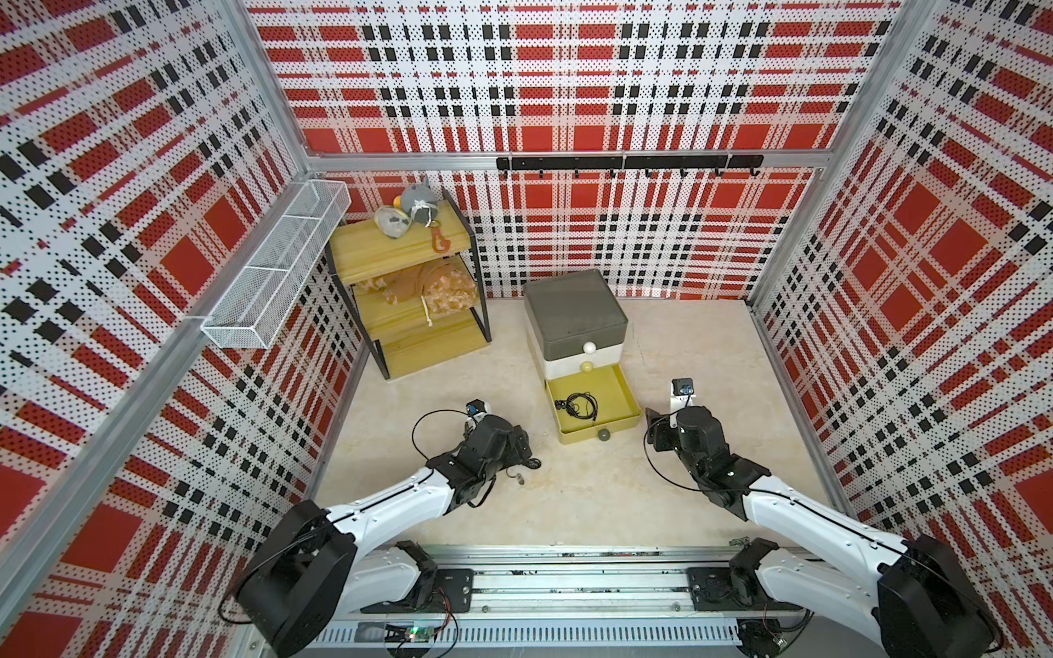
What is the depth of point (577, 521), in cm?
83.5
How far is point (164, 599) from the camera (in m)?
0.586
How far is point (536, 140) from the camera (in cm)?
89.6
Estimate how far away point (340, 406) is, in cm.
106.3
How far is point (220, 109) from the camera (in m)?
0.696
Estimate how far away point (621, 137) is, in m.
0.895
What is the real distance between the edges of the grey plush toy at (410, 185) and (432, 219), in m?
0.090
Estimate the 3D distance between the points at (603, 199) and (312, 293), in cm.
75.4
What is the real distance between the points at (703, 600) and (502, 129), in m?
1.023
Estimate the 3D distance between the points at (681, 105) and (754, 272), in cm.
57.3
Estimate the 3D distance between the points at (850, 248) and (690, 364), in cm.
43.9
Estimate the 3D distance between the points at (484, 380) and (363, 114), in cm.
66.4
